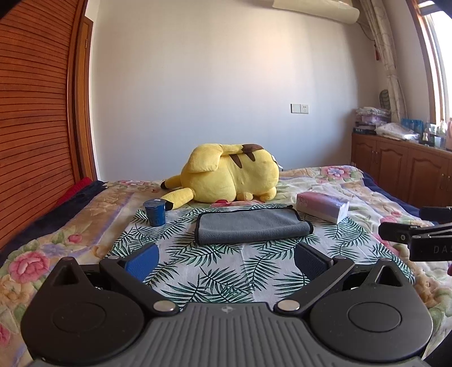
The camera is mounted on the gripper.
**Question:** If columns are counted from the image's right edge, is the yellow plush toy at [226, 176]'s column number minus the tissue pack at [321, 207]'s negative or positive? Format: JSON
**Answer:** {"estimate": "positive"}

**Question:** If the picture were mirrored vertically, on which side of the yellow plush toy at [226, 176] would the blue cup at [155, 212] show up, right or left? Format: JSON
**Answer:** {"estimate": "left"}

